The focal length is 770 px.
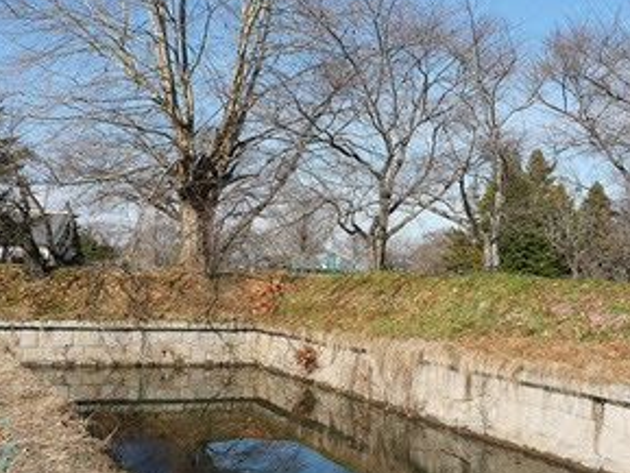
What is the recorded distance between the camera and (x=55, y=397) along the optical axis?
890 centimetres

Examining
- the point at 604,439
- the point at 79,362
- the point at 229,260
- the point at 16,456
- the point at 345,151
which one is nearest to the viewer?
the point at 16,456

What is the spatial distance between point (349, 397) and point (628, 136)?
26.2 ft

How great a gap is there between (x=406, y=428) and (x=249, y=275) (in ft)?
28.6

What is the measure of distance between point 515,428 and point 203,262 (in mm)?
11355

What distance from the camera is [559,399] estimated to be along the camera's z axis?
29.2ft

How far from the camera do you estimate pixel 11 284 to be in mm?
18388

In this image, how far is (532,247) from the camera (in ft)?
102

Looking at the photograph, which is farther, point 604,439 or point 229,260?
point 229,260

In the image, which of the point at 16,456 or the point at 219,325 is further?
the point at 219,325

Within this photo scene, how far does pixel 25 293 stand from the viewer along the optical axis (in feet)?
59.6

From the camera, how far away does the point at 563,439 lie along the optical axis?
8.74 meters

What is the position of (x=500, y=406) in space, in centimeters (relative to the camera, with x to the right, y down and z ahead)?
(242, 222, 989)

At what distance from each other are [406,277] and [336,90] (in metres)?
6.41

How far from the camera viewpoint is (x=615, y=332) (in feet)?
30.9

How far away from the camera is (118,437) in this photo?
11329 millimetres

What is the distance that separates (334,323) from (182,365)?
13.6 ft

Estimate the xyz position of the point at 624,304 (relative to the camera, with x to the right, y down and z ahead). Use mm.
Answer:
(4149, 914, 9905)

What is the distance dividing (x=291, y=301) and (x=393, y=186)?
4.96 meters

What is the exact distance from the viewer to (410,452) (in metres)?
10.1

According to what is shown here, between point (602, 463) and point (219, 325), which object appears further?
point (219, 325)

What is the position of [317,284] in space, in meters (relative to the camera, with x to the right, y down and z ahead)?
(0.11, 1.10, 18.04)

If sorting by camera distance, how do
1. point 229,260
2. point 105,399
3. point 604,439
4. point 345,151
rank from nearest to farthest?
point 604,439, point 105,399, point 345,151, point 229,260
